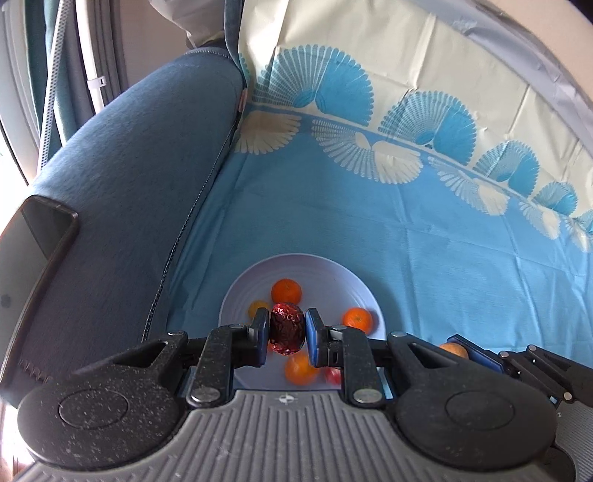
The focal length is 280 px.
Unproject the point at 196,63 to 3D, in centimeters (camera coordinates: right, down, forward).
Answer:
(-17.6, -35.2, 42.2)

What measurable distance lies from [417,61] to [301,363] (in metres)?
0.614

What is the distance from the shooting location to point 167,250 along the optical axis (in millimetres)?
300

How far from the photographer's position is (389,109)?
1.759 feet

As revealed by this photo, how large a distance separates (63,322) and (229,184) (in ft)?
1.144

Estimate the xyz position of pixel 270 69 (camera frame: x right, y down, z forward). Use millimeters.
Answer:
(-37, -365, 483)

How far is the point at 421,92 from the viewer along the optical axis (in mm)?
495

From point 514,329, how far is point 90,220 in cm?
62.5

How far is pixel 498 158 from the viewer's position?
562 mm

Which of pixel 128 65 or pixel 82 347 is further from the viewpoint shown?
pixel 128 65

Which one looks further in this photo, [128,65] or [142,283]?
[128,65]

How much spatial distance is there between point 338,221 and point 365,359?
377mm

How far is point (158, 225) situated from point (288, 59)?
0.432 m

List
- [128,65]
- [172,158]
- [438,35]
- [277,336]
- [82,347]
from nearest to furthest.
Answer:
[277,336]
[82,347]
[172,158]
[438,35]
[128,65]

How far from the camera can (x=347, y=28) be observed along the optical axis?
0.422 meters

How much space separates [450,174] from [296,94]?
412mm

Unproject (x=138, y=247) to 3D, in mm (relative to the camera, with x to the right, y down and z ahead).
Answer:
(-146, 0, 242)

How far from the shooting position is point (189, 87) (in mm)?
367

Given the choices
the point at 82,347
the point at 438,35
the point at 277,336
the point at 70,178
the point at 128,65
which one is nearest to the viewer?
the point at 277,336

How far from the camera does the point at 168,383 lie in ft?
0.225

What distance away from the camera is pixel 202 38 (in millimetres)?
481

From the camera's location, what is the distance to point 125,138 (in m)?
0.255

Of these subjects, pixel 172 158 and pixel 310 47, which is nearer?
pixel 172 158
